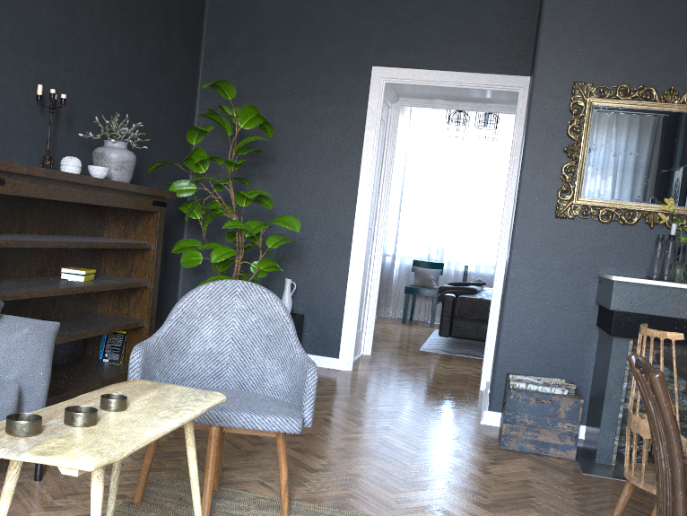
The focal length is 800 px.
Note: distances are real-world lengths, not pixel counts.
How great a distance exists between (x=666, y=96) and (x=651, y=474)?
264cm

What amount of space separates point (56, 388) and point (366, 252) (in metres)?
3.18

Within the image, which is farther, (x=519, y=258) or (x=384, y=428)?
(x=519, y=258)

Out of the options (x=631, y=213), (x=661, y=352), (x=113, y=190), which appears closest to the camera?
(x=661, y=352)

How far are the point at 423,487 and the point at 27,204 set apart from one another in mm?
2454

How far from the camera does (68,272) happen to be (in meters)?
4.27

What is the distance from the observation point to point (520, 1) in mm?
5802

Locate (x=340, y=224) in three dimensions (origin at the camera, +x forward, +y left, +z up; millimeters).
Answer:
(6057, 25, 249)

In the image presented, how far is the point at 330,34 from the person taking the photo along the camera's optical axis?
6063 millimetres

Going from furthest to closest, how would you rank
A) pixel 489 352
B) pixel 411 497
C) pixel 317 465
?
pixel 489 352 → pixel 317 465 → pixel 411 497

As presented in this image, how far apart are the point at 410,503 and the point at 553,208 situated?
2212 mm

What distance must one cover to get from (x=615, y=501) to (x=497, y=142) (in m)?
7.34

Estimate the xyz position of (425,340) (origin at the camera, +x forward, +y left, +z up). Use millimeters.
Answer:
(8472, -873, -882)

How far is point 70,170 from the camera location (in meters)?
4.10

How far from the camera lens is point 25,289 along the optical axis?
3625mm

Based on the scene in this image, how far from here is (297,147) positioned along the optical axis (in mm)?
6117

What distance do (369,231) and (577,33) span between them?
99.8 inches

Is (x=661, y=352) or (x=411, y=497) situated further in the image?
(x=411, y=497)

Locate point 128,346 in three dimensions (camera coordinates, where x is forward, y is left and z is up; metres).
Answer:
(4.90, 1.34, -0.55)

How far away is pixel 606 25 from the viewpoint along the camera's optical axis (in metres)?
4.60

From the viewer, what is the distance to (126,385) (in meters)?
2.17

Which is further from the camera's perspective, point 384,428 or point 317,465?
point 384,428

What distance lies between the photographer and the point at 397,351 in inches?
292
